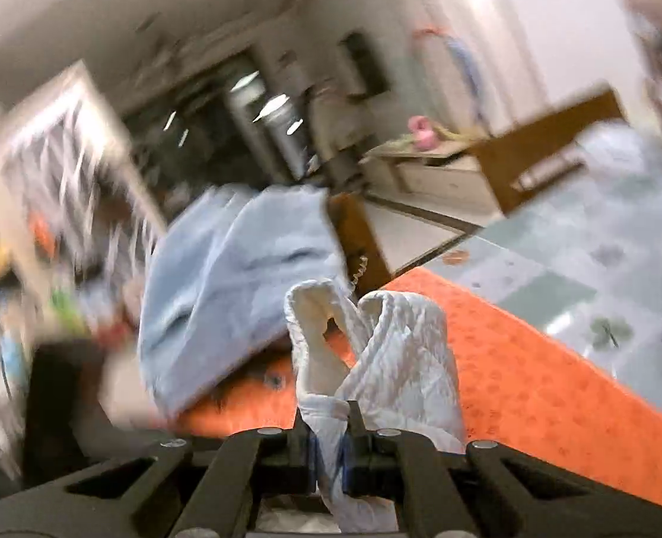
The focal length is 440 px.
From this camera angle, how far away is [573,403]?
31.8 cm

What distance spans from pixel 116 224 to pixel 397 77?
105.40 inches

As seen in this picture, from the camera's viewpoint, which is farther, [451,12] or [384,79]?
[384,79]

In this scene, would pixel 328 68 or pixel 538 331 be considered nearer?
pixel 538 331

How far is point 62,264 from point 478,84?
288.0 centimetres

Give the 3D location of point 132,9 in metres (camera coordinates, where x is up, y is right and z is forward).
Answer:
(2.265, -1.675, 3.068)

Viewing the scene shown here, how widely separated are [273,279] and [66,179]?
2.25 meters

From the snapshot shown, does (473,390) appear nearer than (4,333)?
Yes

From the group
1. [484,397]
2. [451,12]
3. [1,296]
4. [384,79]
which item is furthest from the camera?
[384,79]

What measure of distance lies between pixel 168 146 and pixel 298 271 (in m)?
4.85

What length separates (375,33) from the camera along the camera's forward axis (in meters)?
3.54

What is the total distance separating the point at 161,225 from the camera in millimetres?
2463

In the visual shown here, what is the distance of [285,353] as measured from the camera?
0.61 metres

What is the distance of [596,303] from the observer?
0.41 m

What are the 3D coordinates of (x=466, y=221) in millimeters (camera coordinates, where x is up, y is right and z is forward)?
(337, 936, 2976)

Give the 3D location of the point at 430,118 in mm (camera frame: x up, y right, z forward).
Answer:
(1294, 842, 3584)

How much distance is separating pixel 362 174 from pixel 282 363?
471.7 centimetres

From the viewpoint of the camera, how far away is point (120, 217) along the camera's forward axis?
2.37m

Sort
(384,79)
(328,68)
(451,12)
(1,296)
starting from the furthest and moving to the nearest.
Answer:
(328,68), (384,79), (451,12), (1,296)

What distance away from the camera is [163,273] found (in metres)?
0.65

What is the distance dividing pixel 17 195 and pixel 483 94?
303.4 centimetres

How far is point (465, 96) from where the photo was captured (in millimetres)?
2939

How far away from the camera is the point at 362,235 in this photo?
2.638ft
